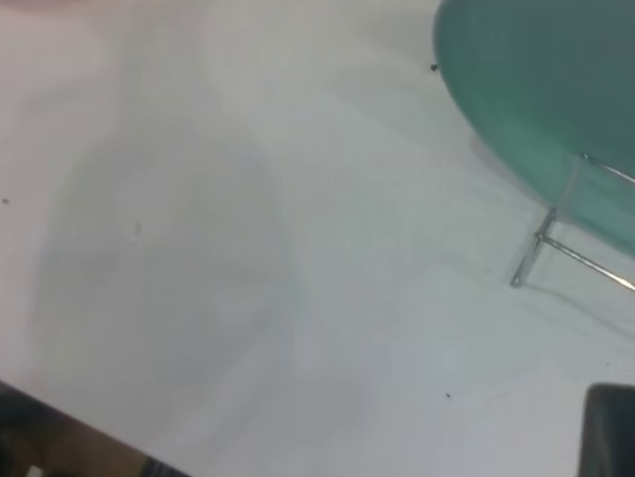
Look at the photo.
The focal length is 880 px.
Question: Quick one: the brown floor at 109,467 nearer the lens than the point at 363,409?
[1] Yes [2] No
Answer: 2

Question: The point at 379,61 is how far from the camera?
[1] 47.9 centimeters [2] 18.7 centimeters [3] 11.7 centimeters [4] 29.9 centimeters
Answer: 1

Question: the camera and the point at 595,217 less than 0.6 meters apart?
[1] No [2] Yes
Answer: 2

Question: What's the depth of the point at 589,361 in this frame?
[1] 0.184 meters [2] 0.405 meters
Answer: 2

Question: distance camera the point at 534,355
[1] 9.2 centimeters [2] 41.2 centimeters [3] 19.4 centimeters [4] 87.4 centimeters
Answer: 2

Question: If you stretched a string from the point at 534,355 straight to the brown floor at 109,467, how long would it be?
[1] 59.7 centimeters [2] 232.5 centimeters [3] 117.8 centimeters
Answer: 3

